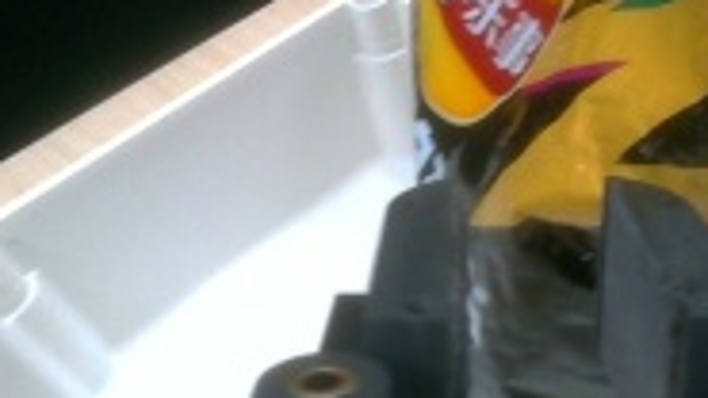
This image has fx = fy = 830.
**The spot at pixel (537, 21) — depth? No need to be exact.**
The distance from the camera to the spot at pixel (537, 21) is 15 cm.

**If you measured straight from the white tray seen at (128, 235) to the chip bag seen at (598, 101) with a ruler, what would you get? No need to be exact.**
From the white tray seen at (128, 235) to the chip bag seen at (598, 101) it is 22 cm.

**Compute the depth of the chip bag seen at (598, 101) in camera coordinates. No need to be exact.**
Along the camera's viewing axis, the chip bag seen at (598, 101) is 13 cm out.

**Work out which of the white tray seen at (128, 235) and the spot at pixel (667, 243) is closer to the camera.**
Looking at the white tray seen at (128, 235) and the spot at pixel (667, 243), the camera sits closer to the spot at pixel (667, 243).

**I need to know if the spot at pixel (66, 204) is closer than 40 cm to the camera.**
Yes.

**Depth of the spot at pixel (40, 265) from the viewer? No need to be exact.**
From the viewpoint of this photo, the spot at pixel (40, 265) is 30 cm away.

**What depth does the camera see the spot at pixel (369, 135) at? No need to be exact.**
In this image, the depth of the spot at pixel (369, 135) is roughly 37 cm.

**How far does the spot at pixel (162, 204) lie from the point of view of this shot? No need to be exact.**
The camera's distance to the spot at pixel (162, 204) comes out to 32 cm.

